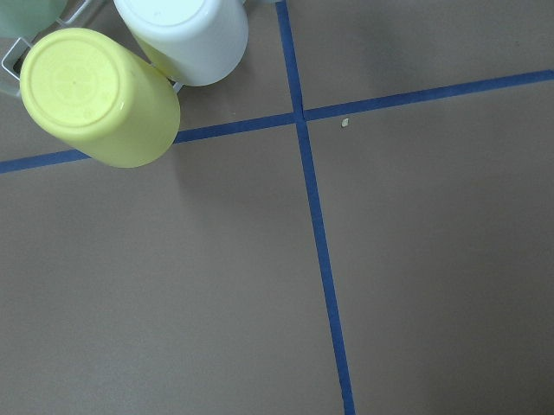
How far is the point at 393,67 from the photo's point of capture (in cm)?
36.1

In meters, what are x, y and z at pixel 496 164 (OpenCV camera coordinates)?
(0.200, -0.041, 0.367)

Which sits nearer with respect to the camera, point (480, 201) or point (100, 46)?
point (100, 46)

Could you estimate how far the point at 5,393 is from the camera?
0.366 metres

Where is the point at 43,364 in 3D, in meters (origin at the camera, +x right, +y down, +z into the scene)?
(-0.213, 0.141, 0.366)

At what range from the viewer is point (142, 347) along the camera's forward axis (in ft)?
1.205

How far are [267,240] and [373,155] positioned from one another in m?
0.124

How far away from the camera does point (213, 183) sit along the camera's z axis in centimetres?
36.2

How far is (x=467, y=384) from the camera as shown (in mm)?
376

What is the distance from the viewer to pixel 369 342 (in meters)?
0.372

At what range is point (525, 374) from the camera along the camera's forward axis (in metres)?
0.377

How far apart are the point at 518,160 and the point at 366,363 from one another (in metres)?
0.233

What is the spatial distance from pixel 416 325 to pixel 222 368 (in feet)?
0.601

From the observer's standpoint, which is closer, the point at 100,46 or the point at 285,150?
the point at 100,46

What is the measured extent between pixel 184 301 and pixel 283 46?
9.69 inches

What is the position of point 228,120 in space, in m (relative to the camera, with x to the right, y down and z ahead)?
(-0.044, -0.080, 0.360)

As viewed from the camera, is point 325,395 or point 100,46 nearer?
point 100,46

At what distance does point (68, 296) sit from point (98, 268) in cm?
3.7

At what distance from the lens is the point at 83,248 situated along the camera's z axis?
362mm

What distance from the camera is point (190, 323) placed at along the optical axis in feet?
1.205

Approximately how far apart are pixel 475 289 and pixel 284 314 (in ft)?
0.585
